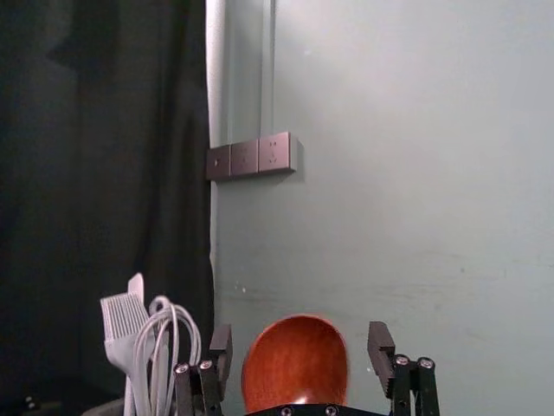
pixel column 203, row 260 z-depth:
88.3cm
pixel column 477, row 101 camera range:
62.5cm
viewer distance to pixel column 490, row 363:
57.6cm
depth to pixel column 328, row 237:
75.3cm
